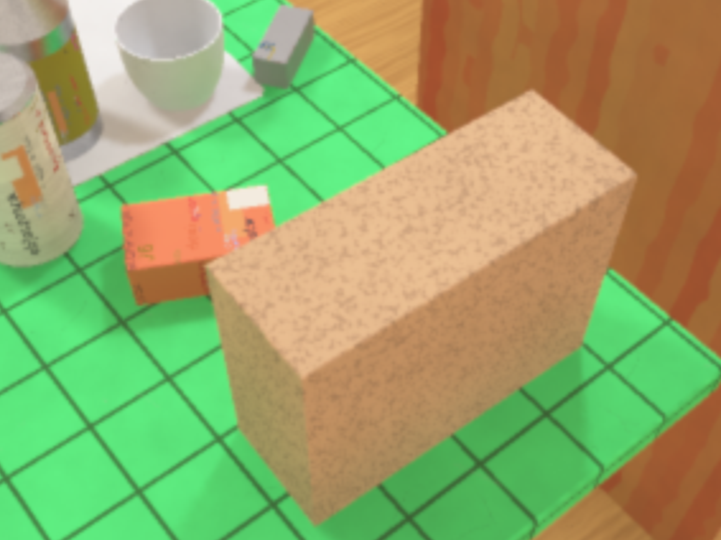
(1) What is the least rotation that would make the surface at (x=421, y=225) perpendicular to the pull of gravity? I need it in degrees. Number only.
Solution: 0
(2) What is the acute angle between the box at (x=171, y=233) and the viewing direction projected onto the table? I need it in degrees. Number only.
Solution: 78
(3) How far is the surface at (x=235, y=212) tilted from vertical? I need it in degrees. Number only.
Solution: 90
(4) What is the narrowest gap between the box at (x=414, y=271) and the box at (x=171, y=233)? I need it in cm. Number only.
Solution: 7.3
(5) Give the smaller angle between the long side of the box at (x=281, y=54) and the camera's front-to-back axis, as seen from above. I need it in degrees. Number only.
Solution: 16
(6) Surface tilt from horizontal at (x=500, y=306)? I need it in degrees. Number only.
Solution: 90
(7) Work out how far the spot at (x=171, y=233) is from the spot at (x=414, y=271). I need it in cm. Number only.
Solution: 21.5
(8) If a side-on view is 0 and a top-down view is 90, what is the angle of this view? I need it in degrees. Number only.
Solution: 51
